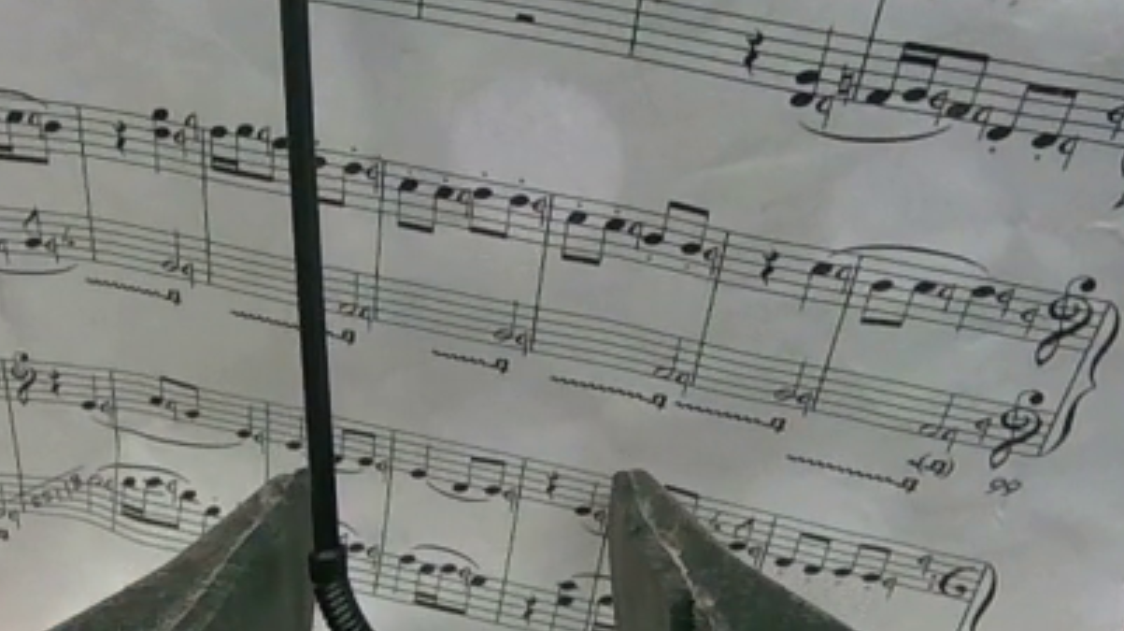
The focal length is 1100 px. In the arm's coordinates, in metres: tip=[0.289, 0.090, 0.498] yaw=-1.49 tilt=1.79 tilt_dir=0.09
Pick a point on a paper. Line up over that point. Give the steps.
Paper: pixel (850, 71)
Spot straight below the gripper: (460, 538)
Error right in the picture ≈ 0.042 m
Error up in the picture ≈ 0.002 m
Picture right, in the arm's axes = (cos(yaw), sin(yaw)) = (cos(-1.49), sin(-1.49)) = (0.081, -0.997)
Picture up, in the arm's axes = (-sin(yaw), cos(yaw)) = (0.997, 0.081)
Move = error right · picture right + error up · picture up = 0.042 · (0.081, -0.997) + 0.002 · (0.997, 0.081) = (0.005, -0.042) m
Goal = tip + move = (0.289, 0.090) + (0.005, -0.042) = (0.294, 0.048) m
Distance to move = √(0.005² + (-0.042)²) = 0.042 m
Already lined up (within 0.02 m)? 0.042 ≥ 0.02, so no
